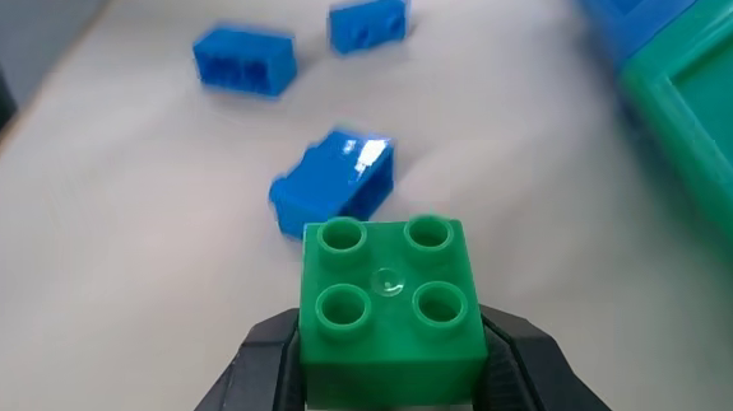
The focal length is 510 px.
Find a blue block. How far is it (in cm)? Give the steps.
Position in the image: (344, 173)
Endpoints: (269, 197), (392, 162)
Span in pixels = √((392 − 269)² + (197 − 162)²) = 128 px
Physical span ≈ 3.7 cm
Distance from the camera = focal length × physical span / span in pixels = 510 × 3.7 / 128 = 14.7 cm
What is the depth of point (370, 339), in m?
0.082
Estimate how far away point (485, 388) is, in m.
0.081
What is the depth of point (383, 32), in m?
0.207
